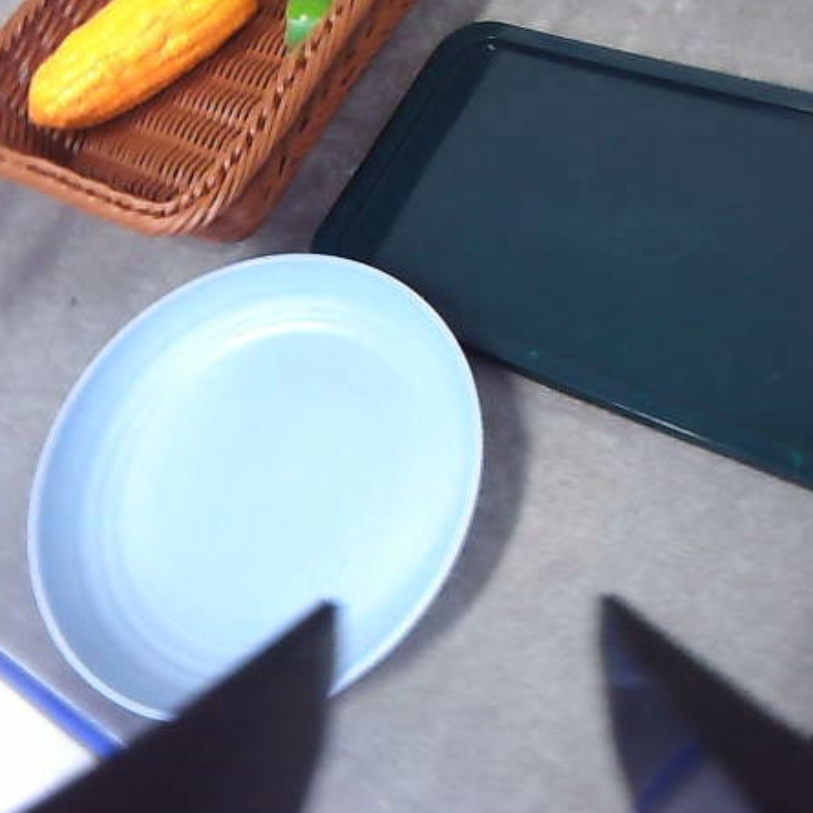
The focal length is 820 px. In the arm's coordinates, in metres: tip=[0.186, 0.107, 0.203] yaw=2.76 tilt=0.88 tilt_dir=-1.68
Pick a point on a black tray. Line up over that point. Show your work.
Black tray: at (733, 262)
Where the gripper would land: (632, 746)
Gap right in the picture ≈ 0.057 m
Gap up in the picture ≈ 0.179 m
Picture right, in the arm's axes = (cos(yaw), sin(yaw)) = (cos(2.76), sin(2.76)) = (-0.928, 0.372)
Picture up, in the arm's axes = (-sin(yaw), cos(yaw)) = (-0.372, -0.928)
Move = gap right · picture right + gap up · picture up = 0.057 · (-0.928, 0.372) + 0.179 · (-0.372, -0.928) = (-0.119, -0.145) m
Target = tip + move = (0.186, 0.107) + (-0.119, -0.145) = (0.067, -0.038) m
Distance to move = √((-0.119)² + (-0.145)²) = 0.188 m
Lined up already (within 0.02 m)? 0.188 ≥ 0.02, so no
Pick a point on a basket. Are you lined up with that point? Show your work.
Basket: at (214, 176)
Where the gripper would land: (632, 746)
Gap right in the picture ≈ -0.148 m
Gap up in the picture ≈ 0.225 m
Picture right, in the arm's axes = (cos(yaw), sin(yaw)) = (cos(2.76), sin(2.76)) = (-0.928, 0.372)
Picture up, in the arm's axes = (-sin(yaw), cos(yaw)) = (-0.372, -0.928)
Move = gap right · picture right + gap up · picture up = -0.148 · (-0.928, 0.372) + 0.225 · (-0.372, -0.928) = (0.054, -0.264) m
Target = tip + move = (0.186, 0.107) + (0.054, -0.264) = (0.240, -0.157) m
Distance to move = √(0.054² + (-0.264)²) = 0.269 m
Lined up (within 0.02 m)? 0.269 ≥ 0.02, so no
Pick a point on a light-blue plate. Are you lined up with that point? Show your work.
Light-blue plate: at (265, 450)
Where the gripper would land: (632, 746)
Gap right in the picture ≈ -0.151 m
Gap up in the picture ≈ 0.126 m
Picture right, in the arm's axes = (cos(yaw), sin(yaw)) = (cos(2.76), sin(2.76)) = (-0.928, 0.372)
Picture up, in the arm's axes = (-sin(yaw), cos(yaw)) = (-0.372, -0.928)
Move = gap right · picture right + gap up · picture up = -0.151 · (-0.928, 0.372) + 0.126 · (-0.372, -0.928) = (0.093, -0.173) m
Target = tip + move = (0.186, 0.107) + (0.093, -0.173) = (0.279, -0.066) m
Distance to move = √(0.093² + (-0.173)²) = 0.196 m
Lined up (within 0.02 m)? 0.196 ≥ 0.02, so no
